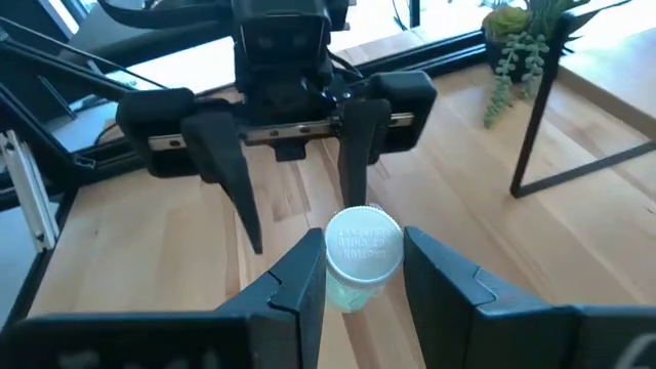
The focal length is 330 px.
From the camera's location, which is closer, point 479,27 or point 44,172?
point 44,172

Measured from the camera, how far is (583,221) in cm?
31.0

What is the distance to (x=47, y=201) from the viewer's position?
1.381 feet

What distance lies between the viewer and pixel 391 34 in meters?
0.646

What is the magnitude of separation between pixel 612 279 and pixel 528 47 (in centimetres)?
29.1

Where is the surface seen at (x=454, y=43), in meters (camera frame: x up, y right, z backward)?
(0.234, 0.198, -0.547)

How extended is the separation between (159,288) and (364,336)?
0.707 feet

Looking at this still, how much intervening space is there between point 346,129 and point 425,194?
194mm

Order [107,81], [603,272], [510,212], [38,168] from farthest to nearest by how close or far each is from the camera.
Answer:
[38,168], [107,81], [510,212], [603,272]

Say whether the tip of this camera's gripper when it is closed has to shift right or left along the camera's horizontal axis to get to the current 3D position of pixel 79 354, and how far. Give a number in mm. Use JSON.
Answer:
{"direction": "left", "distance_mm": 38}

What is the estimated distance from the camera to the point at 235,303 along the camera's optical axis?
0.061 metres

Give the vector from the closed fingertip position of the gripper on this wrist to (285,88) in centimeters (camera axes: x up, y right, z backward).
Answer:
(7.8, -4.1, -9.6)

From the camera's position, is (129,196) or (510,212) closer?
(510,212)

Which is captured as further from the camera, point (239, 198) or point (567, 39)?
point (567, 39)

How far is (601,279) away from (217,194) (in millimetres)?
405

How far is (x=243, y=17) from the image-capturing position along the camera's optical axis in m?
0.175

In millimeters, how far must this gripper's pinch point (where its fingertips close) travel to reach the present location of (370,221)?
7

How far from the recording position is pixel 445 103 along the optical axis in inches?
18.56

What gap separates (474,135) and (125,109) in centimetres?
37.4

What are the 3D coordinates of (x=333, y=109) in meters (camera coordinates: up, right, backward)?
(0.050, -0.001, -0.218)

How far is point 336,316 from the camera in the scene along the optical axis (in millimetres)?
289

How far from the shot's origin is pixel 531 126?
282mm

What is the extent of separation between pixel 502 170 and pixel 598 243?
0.113 m

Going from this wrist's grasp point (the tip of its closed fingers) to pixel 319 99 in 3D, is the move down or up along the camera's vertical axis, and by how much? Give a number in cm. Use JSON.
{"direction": "up", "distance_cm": 7.3}

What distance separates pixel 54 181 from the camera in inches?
17.94

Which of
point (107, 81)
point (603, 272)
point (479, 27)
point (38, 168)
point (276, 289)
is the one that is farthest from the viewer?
point (479, 27)

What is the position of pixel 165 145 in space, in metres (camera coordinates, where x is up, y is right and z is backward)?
(0.023, -0.099, -0.193)
